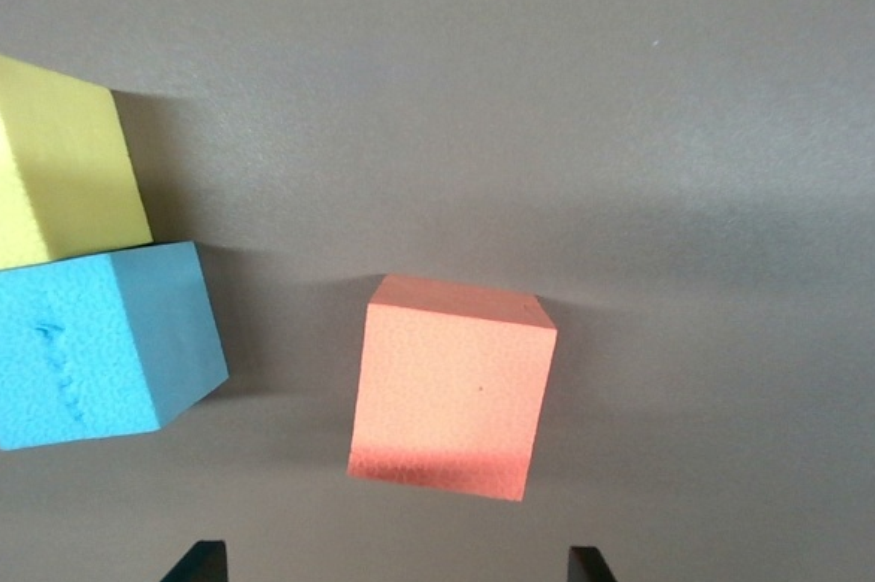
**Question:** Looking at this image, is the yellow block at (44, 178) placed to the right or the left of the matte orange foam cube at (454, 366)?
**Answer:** left

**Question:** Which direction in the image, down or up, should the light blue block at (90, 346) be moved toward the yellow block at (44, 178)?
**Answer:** up

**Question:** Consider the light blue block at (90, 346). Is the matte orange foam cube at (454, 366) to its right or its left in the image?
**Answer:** right

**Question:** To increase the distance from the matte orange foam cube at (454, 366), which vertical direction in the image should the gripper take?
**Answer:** down

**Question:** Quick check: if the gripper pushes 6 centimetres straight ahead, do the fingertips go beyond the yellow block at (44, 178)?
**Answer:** yes

